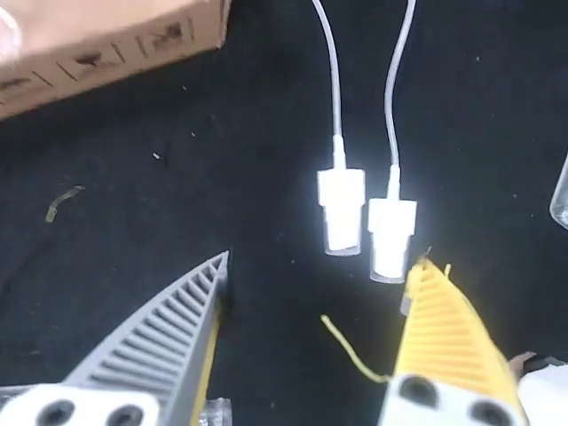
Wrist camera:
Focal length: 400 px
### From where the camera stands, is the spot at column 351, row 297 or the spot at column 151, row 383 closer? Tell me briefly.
The spot at column 151, row 383, I think.

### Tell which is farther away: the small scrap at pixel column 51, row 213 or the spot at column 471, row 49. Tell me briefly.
It would be the spot at column 471, row 49.

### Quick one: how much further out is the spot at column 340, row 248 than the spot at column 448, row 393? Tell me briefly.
Just about 13.6 centimeters.

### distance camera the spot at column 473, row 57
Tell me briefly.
Around 23.8 centimeters.

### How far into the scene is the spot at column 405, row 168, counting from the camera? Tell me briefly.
I'd estimate 22.7 centimeters.

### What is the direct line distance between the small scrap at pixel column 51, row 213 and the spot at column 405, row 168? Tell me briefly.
That's roughly 18.7 centimeters.

